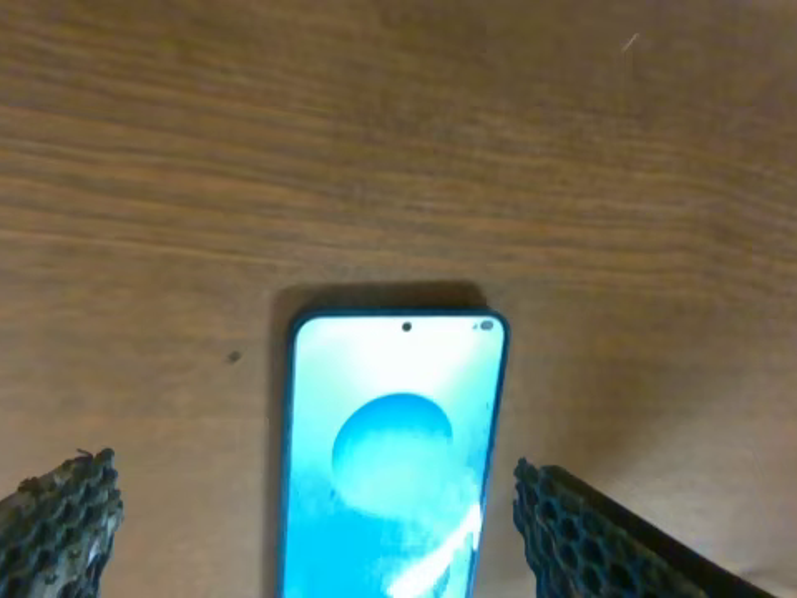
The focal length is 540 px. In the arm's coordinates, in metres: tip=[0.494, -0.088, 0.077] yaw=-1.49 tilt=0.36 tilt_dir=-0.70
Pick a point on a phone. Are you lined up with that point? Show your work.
Phone: at (396, 374)
Where the gripper would land: (258, 353)
Error right in the picture ≈ 0.044 m
Error up in the picture ≈ -0.008 m
Picture right, in the arm's axes = (cos(yaw), sin(yaw)) = (cos(-1.49), sin(-1.49)) = (0.081, -0.997)
Picture up, in the arm's axes = (-sin(yaw), cos(yaw)) = (0.997, 0.081)
Move = error right × picture right + error up × picture up = 0.044 × (0.081, -0.997) + (-0.008) × (0.997, 0.081) = (-0.004, -0.045) m
Target = tip + move = (0.494, -0.088) + (-0.004, -0.045) = (0.490, -0.133) m
Length of the move = √((-0.004)² + (-0.045)²) = 0.045 m
Lined up (within 0.02 m)? 0.045 ≥ 0.02, so no
